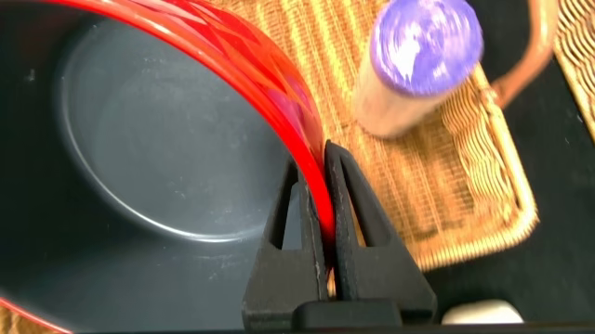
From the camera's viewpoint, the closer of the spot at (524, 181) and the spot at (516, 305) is the spot at (524, 181).
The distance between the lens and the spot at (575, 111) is 0.27 m.
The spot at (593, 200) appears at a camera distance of 0.25 m.
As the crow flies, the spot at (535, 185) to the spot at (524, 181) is 0.08 m.
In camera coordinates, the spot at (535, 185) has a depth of 0.26 m.
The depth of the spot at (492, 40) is 0.29 m.
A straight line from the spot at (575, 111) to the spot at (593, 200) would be 0.08 m long.
